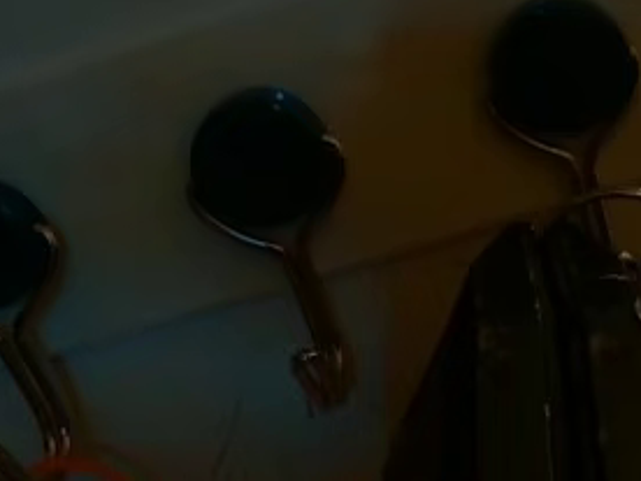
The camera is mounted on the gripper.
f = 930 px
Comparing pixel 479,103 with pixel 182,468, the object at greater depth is pixel 182,468.
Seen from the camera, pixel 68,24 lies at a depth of 12.2 centimeters.
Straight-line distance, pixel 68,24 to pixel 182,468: 6.4 centimeters.
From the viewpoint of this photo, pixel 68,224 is 12.6 centimeters away.
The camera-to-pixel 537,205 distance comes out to 11.6 centimeters.
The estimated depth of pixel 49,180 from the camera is 12.4 centimeters.
